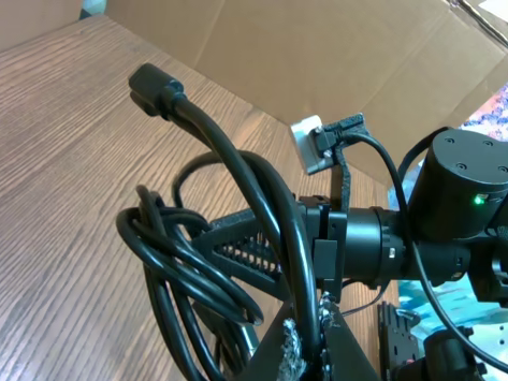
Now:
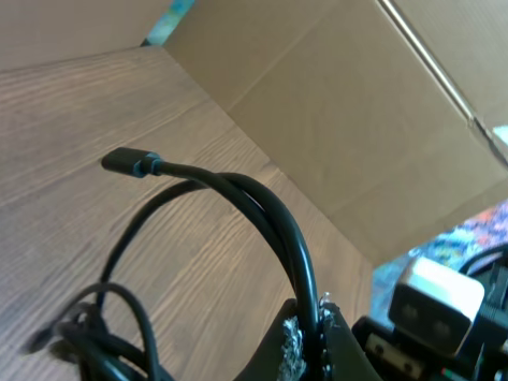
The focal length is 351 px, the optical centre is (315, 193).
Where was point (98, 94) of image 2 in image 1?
[47, 80]
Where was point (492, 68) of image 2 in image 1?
out of view
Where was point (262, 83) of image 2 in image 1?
[219, 24]
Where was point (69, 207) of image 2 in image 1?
[49, 199]
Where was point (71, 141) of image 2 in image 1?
[31, 133]
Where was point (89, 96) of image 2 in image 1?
[37, 83]
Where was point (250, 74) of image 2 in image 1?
[204, 18]
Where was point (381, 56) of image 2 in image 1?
out of view
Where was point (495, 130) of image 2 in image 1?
[482, 4]
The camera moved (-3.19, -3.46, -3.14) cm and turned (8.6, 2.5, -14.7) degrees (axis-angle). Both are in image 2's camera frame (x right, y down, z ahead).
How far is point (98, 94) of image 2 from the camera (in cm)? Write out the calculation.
In image 1: (47, 80)
Lens distortion: small
Corrected for the turn = (47, 80) rotated by (-8.6, -2.5, 14.7) degrees = (67, 69)
Shift in x = 67 - 98 = -31 px
Pixels from centre = 67 - 315 = -248 px
Depth = (focal length * move right - pixels from centre * move ahead) / shift = (351 * (-3.19) - (-248) * (-3.14)) / (-31) = (-1119.69 - 778.72) / (-31) = -1898.41 / (-31) = 61.2 cm
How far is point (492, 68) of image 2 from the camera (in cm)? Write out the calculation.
In image 1: out of view, so can't triangulate
Estimated depth: about 73.1 cm
